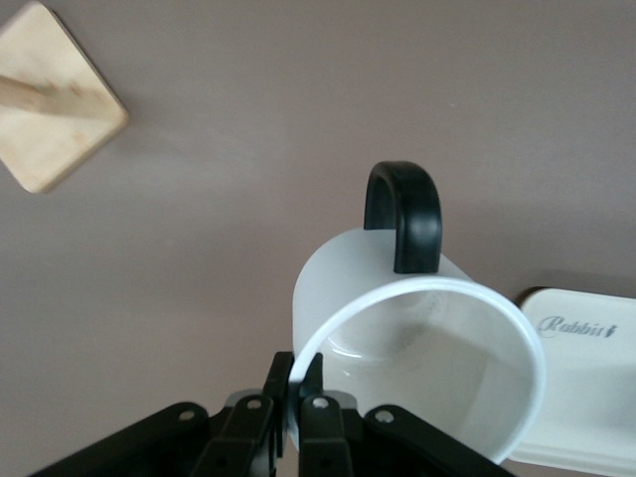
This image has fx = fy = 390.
range to the spot at (132,113) (centimetres)	45.5
camera-to-spot at (183,400) distance (centimetres)	50.6
lens-to-spot at (578,215) distance (centimetres)	43.5
3D distance between the spot at (84,344) and the spot at (183,400) (centimetres)	15.0
shallower of the spot at (445,151) and the spot at (80,390)	spot at (445,151)
measured depth of the spot at (588,352) (centimetres)	45.3
